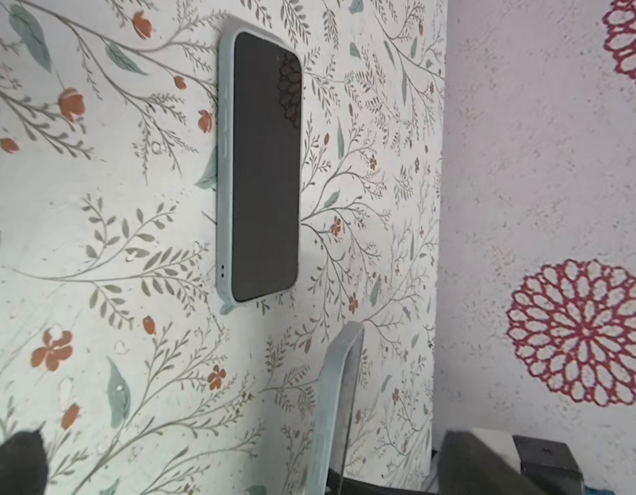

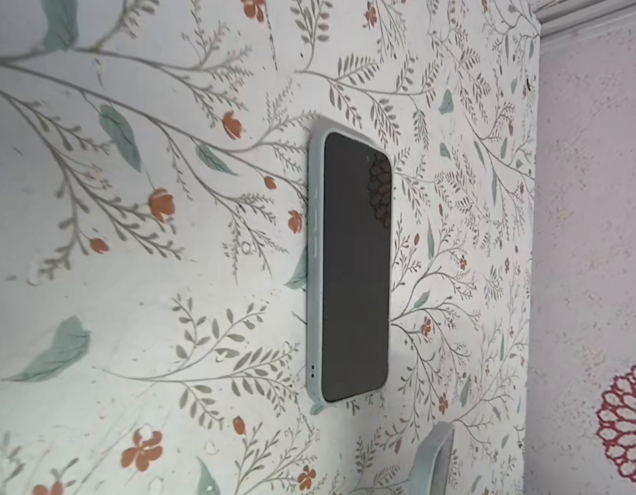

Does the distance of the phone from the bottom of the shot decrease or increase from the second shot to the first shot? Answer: increase
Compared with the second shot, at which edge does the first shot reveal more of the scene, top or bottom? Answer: bottom
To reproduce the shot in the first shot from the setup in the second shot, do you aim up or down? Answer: down
